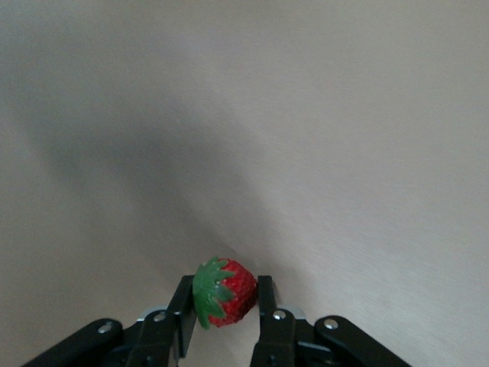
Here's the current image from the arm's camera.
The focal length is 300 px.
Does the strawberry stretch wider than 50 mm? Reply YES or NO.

NO

